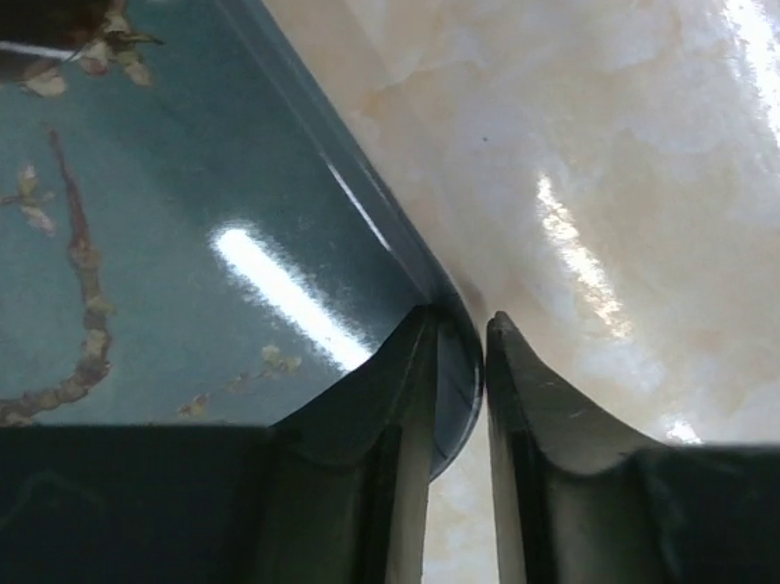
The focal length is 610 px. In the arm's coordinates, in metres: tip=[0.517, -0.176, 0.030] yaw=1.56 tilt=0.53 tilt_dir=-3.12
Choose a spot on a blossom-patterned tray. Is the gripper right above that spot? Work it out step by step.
Blossom-patterned tray: at (143, 258)
Going straight down, the gripper lands at: (457, 316)
Gap right in the image ~ -0.074 m
Gap up in the image ~ 0.017 m
Image right, in the arm's axes = (cos(yaw), sin(yaw)) = (cos(1.56), sin(1.56)) = (0.011, 1.000)
Image up, in the arm's axes = (-sin(yaw), cos(yaw)) = (-1.000, 0.011)
Move = gap right * image right + gap up * image up = -0.074 * (0.011, 1.000) + 0.017 * (-1.000, 0.011) = (-0.018, -0.074) m
Goal = tip + move = (0.517, -0.176) + (-0.018, -0.074) = (0.499, -0.250) m
Length of the move = sqrt((-0.018)**2 + (-0.074)**2) = 0.076 m
Lined up (within 0.02 m)? 0.076 >= 0.02, so no
